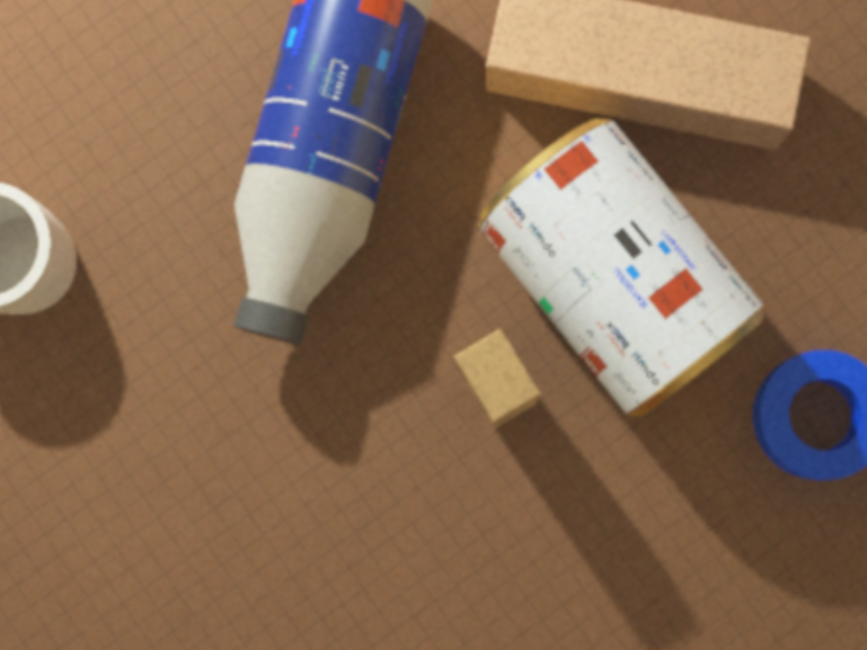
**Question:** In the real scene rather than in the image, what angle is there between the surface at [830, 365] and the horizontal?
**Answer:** about 0°

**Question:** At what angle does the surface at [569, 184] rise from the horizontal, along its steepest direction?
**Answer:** about 1°

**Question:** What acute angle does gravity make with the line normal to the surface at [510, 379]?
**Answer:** about 0°

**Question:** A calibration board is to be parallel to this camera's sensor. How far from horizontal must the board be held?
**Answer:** about 7°

